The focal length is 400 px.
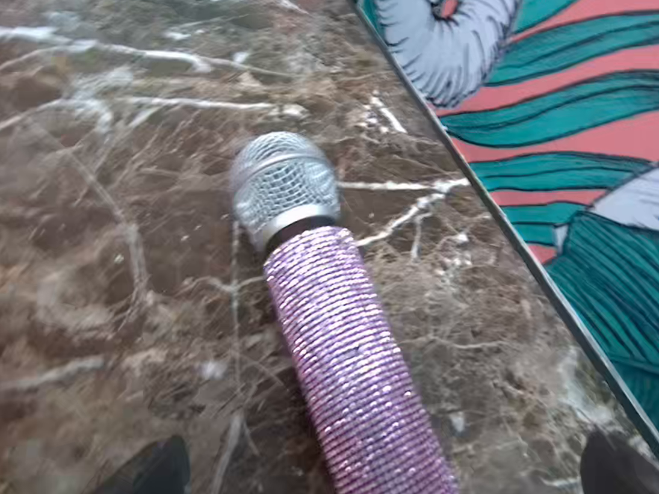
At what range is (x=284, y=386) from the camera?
0.177 meters

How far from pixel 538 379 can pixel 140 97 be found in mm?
266

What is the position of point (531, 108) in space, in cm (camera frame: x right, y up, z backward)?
(16.4, 10.4, -30.5)

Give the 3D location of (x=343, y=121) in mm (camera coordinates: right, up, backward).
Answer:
(12, 82, -283)

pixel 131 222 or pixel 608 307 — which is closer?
pixel 131 222

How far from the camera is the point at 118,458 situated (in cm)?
15.3

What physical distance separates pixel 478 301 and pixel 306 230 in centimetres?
11.5

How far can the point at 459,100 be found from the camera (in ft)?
1.219

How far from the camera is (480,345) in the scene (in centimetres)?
20.7

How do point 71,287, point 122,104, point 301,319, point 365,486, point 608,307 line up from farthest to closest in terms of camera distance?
point 608,307 > point 122,104 > point 71,287 > point 301,319 > point 365,486

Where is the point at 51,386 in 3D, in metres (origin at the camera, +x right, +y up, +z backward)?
(-0.098, -0.046, -0.160)

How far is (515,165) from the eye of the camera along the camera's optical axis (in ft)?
1.077

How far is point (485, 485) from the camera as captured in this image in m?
0.168

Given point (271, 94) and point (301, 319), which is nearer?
point (301, 319)

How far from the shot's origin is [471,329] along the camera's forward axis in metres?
0.211

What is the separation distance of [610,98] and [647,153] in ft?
0.141

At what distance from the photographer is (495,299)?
0.227m

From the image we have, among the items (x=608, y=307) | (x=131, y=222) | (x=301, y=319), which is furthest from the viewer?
(x=608, y=307)

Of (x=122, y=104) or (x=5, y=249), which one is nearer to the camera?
(x=5, y=249)

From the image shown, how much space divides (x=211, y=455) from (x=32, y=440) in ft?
0.188

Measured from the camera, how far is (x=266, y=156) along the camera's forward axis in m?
0.175

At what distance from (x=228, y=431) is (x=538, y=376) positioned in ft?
0.505

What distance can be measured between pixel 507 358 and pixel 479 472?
58 millimetres
